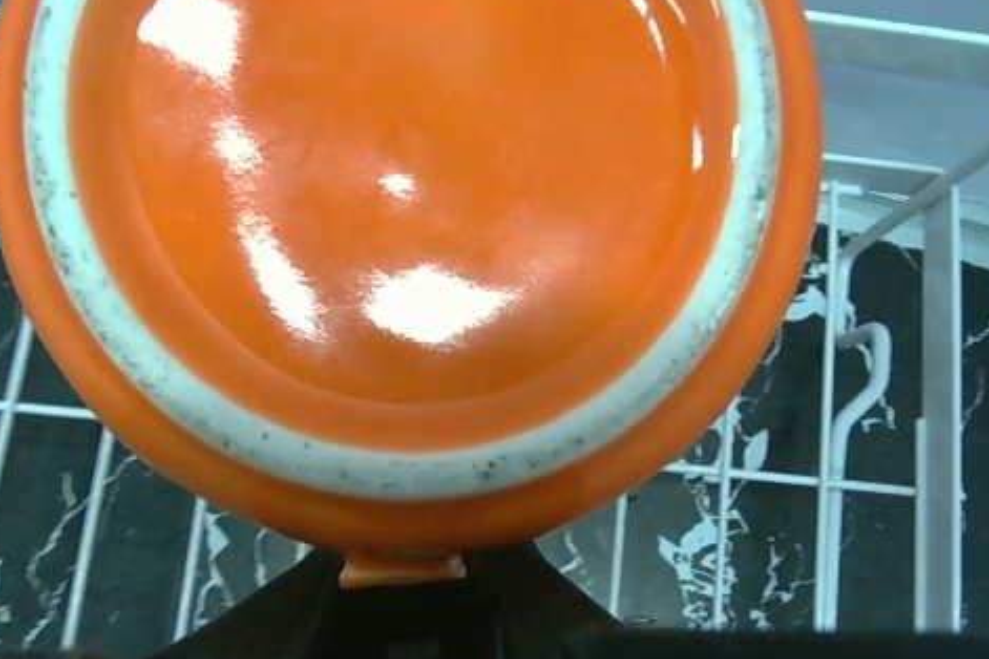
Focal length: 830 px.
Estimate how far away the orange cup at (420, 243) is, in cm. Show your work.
Actual size ≈ 8.2 cm
Edges: (3, 243), (807, 243)
Size in pixels = 807 - 3 = 804 px
Distance from the camera = focal length * actual size / size in pixels = 830 * 8.2 / 804 = 8.5 cm
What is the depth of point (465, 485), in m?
0.08
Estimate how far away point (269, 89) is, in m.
0.09
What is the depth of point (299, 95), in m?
0.09
